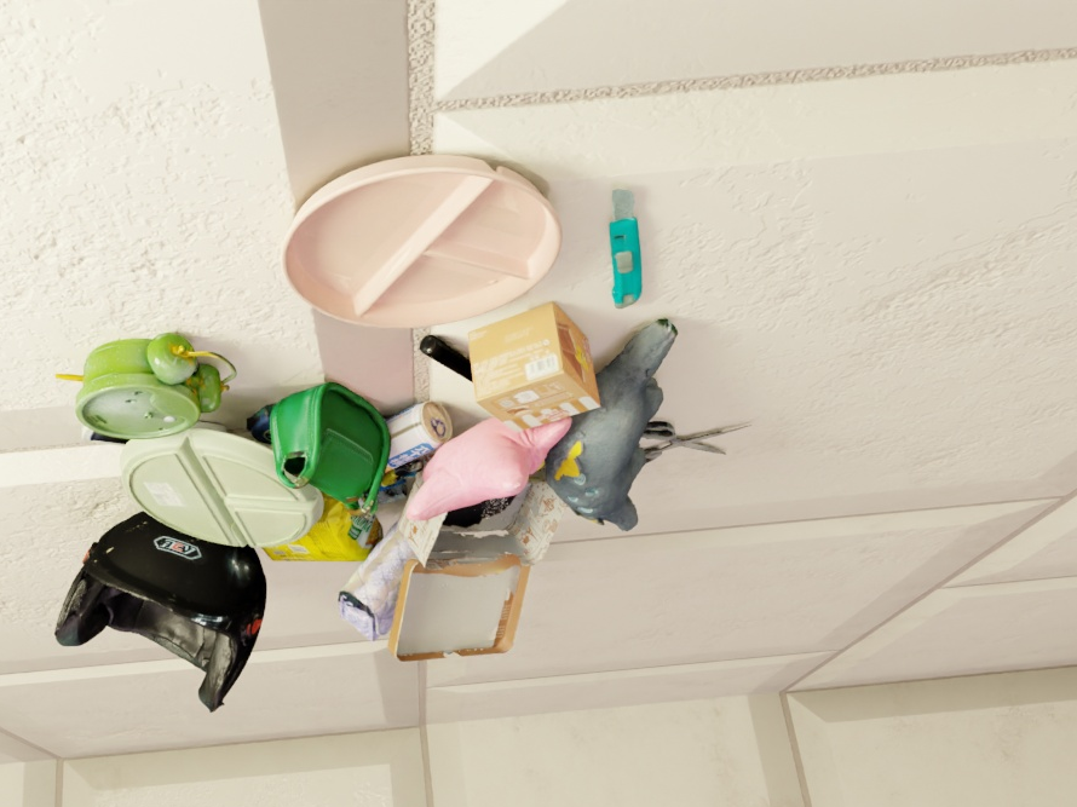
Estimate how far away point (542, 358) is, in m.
1.034
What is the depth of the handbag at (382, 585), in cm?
142.1
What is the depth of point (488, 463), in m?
1.114
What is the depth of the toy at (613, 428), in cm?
120.2
